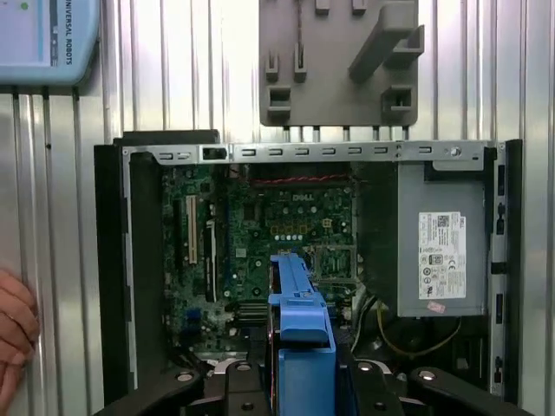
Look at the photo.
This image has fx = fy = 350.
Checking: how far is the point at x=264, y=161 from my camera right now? 28.5cm, roughly.
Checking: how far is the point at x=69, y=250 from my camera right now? 46.3cm, roughly.
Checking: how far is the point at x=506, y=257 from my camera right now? 29.5cm, roughly.
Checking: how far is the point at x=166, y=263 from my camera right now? 44.5cm, roughly.
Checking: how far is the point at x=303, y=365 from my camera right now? 12.7cm, roughly.
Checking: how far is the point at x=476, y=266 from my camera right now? 30.6cm, roughly.
